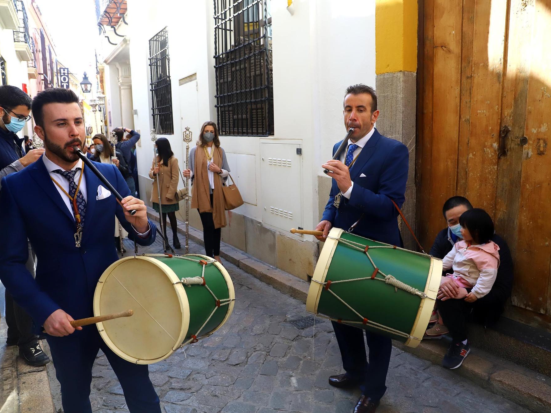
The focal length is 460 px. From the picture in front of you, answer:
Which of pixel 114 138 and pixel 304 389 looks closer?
pixel 304 389

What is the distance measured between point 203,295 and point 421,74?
2.73m

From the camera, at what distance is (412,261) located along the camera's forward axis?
2312mm

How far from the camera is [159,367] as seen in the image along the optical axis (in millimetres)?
3438

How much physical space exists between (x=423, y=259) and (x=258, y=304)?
265cm

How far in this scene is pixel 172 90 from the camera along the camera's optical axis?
29.8 feet

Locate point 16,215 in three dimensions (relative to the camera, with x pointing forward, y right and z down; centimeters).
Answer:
(192, -108, 4)

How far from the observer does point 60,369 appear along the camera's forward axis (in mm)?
2027

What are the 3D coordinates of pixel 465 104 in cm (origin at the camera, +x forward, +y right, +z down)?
(347, 142, -76)

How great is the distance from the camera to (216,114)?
724cm

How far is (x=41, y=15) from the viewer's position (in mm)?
30012

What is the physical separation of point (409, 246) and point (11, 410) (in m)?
3.17

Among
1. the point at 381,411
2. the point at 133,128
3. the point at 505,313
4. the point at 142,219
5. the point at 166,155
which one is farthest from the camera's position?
the point at 133,128

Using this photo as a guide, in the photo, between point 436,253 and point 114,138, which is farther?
point 114,138

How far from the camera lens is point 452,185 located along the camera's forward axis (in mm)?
3655

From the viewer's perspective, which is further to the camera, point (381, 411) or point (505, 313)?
point (505, 313)

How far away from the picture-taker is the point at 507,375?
2.91m

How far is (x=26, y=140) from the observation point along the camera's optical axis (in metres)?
4.66

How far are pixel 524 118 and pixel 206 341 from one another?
9.57 feet

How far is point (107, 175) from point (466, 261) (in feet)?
7.66

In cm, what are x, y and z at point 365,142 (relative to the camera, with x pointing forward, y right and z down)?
(269, 53, -37)

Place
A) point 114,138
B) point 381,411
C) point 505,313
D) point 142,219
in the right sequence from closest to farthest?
point 142,219
point 381,411
point 505,313
point 114,138

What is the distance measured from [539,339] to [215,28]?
5915 mm
